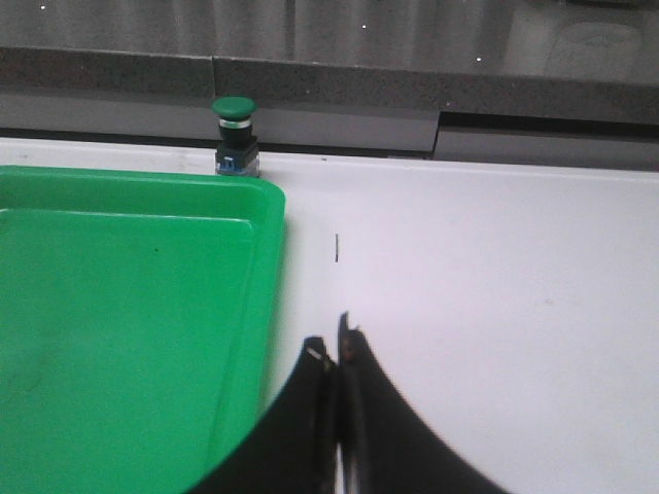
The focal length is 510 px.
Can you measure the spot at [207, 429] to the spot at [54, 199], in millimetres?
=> 252
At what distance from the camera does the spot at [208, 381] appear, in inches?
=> 11.1
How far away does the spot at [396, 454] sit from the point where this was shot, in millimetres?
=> 69
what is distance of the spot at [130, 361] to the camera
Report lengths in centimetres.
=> 28.9
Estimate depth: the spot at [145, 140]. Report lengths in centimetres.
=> 53.6
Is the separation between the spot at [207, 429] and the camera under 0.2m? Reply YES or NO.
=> NO
